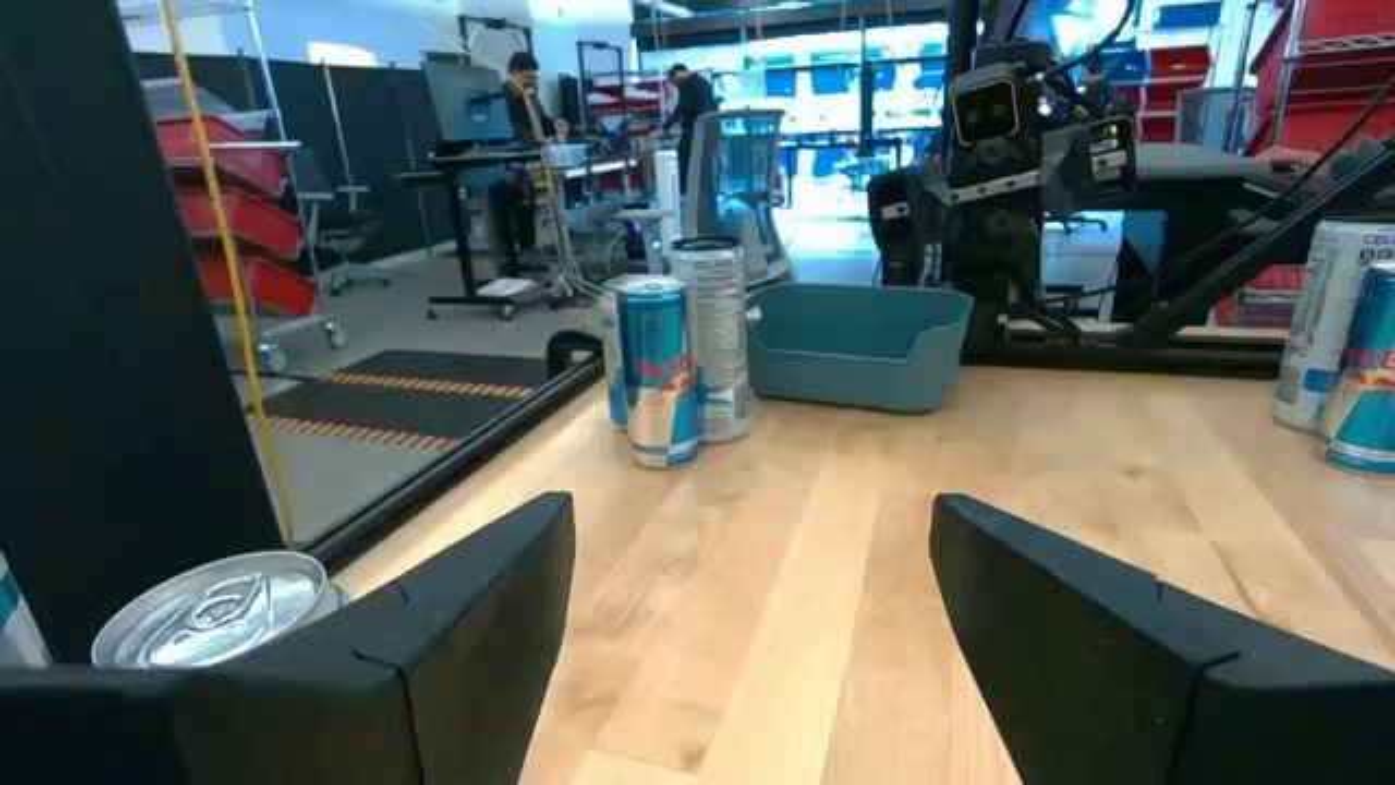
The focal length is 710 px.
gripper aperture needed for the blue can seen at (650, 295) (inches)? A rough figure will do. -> 2in
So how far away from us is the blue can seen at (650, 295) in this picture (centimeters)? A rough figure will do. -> 53cm
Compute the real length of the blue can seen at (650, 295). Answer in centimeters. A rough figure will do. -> 15cm
